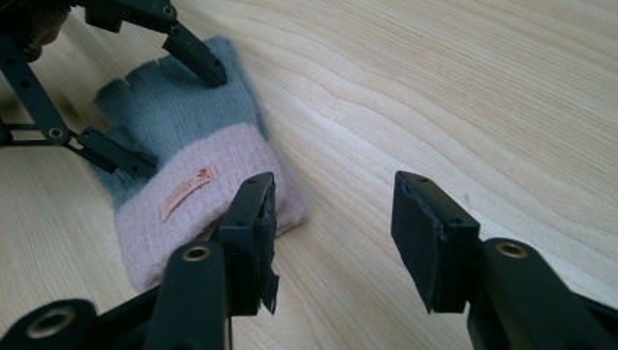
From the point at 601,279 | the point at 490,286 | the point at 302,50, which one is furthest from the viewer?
the point at 302,50

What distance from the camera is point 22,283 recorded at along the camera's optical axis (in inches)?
6.92

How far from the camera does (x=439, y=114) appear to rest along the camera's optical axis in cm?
18.0

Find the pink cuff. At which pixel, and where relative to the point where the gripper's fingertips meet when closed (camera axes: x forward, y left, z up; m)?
(203, 209), offset (0.021, 0.053, -0.006)

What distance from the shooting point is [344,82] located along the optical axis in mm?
202

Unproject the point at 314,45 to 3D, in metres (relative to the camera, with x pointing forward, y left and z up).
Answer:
(0.220, -0.005, 0.091)

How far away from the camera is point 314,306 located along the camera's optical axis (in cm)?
14.6

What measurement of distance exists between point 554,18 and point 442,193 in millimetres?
193

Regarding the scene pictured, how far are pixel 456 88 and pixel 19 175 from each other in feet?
0.945

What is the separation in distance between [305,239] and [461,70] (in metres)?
0.139

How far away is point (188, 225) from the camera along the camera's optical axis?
132mm

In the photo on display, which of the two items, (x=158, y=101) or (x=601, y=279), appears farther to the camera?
(x=158, y=101)

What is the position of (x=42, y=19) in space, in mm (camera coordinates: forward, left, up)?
(157, 132, 78)

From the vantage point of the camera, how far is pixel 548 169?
15.7 centimetres

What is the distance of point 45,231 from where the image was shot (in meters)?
0.189

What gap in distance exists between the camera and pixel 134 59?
9.66 inches

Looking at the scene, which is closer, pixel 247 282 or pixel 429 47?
pixel 247 282

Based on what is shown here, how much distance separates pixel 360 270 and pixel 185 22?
0.234 meters
